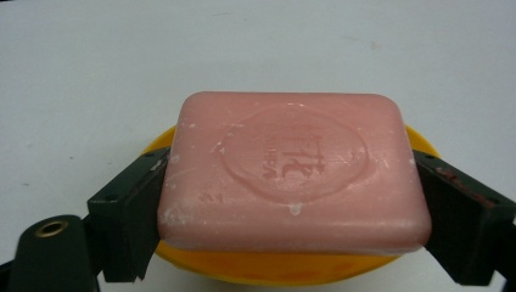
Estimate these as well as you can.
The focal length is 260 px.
Operator: Width of the pink soap at pixel 292,179 please. Answer in cm. Answer in a sentence.
Robot: For the pink soap at pixel 292,179, the width is 4.8 cm.
Operator: What's the z-distance of the pink soap at pixel 292,179 from the camera? Answer in cm. Answer in a sentence.
Robot: The pink soap at pixel 292,179 lies at roughly 7.1 cm from the camera.
